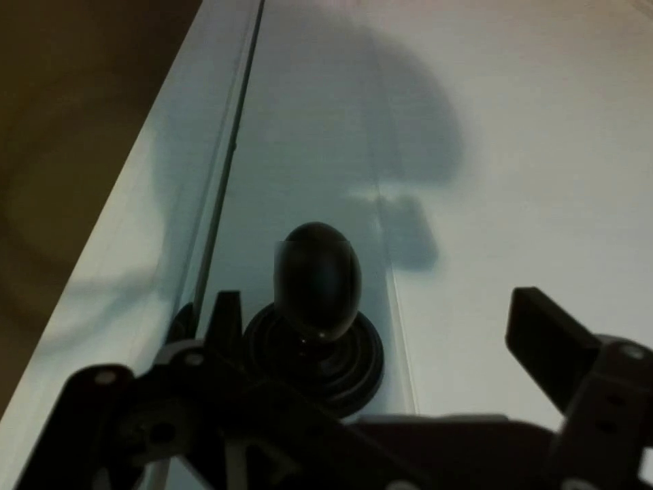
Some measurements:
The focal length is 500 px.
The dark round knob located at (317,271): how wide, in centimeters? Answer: 3.3 centimeters
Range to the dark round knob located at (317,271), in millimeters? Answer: 184 millimeters
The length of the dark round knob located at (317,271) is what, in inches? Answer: 1.9 inches
